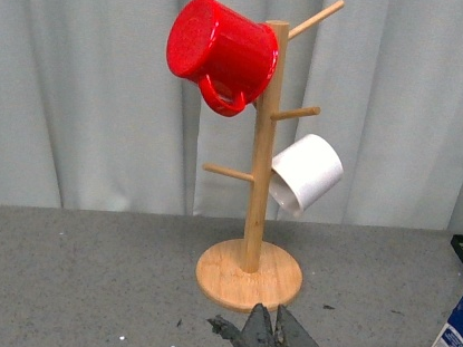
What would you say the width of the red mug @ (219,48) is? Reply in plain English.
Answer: The red mug @ (219,48) has a width of 0.092m.
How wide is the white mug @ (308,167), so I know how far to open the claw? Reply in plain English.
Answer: To grasp the white mug @ (308,167), the gripper must open about 0.065m.
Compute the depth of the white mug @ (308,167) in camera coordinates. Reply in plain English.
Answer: In camera coordinates, the white mug @ (308,167) has a depth of 0.470m.
